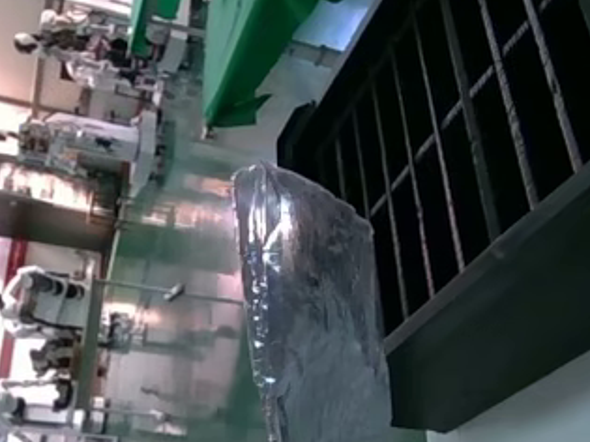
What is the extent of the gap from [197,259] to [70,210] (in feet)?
10.205

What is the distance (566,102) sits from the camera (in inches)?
16.74

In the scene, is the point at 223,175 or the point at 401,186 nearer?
the point at 401,186

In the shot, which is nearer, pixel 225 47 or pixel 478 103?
pixel 478 103

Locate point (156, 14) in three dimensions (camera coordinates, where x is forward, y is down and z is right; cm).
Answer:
(527.4, -142.6, -96.7)

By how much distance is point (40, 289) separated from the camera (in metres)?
4.882

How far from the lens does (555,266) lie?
442mm

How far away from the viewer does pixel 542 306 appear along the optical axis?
48.5cm

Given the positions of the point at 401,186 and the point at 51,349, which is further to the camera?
the point at 51,349

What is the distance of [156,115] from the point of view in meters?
6.887

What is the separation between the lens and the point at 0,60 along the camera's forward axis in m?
8.167

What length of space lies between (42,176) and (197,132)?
2.722 m

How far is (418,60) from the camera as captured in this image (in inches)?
24.99

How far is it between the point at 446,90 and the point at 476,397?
0.256 metres

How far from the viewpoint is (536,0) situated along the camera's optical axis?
0.478m

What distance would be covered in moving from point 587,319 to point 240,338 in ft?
12.166

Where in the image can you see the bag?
(319, 368)

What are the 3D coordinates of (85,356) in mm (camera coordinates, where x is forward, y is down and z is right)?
(4911, 927, -1432)

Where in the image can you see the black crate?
(559, 162)
